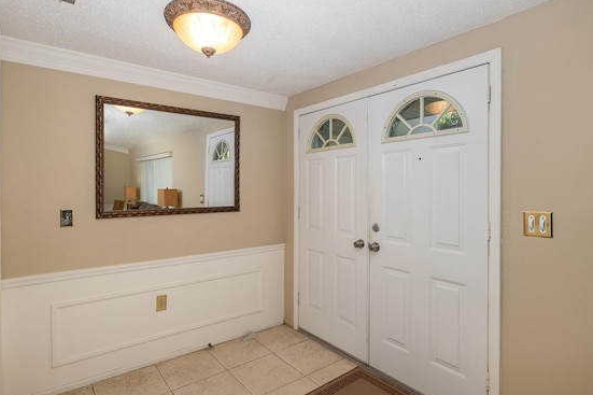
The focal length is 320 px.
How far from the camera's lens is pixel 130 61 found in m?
2.38

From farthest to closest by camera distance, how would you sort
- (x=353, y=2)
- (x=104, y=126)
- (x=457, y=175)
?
(x=104, y=126)
(x=457, y=175)
(x=353, y=2)

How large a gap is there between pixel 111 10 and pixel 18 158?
46.9 inches

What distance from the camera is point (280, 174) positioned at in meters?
3.39

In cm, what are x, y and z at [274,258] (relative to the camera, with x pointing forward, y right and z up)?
(334, -23, -64)

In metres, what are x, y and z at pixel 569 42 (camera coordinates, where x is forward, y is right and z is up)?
(1.58, 1.35, 0.77)

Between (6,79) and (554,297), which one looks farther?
(6,79)

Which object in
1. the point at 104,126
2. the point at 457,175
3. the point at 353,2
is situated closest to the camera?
the point at 353,2

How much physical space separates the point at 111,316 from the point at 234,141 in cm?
176

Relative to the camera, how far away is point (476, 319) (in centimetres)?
194

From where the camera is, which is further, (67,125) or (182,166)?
(182,166)

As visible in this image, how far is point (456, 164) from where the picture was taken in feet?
6.58

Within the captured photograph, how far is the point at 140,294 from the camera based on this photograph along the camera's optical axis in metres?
2.55

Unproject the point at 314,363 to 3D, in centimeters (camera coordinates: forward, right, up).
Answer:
(264, 15, -136)

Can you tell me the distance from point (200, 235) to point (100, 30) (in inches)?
66.0

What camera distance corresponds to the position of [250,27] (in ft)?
5.92

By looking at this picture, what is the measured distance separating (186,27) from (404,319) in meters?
2.31

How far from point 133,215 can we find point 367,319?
203cm

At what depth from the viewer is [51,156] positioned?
2.19m

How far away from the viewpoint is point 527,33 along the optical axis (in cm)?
171

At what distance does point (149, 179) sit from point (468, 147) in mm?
2331

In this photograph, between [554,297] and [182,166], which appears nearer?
[554,297]

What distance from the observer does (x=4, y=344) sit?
2.06 m
